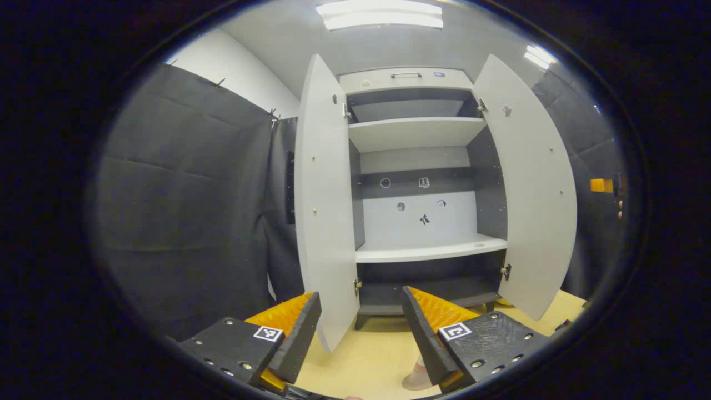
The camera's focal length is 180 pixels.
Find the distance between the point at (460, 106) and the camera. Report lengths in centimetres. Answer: 56.5
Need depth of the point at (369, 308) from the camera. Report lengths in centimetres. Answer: 46.8
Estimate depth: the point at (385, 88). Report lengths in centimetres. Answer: 51.0
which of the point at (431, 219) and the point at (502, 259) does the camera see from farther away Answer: point at (431, 219)
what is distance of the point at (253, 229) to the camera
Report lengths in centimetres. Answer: 93.3
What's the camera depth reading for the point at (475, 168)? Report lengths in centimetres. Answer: 61.6
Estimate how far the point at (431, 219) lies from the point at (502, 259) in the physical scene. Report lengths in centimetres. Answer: 36.6
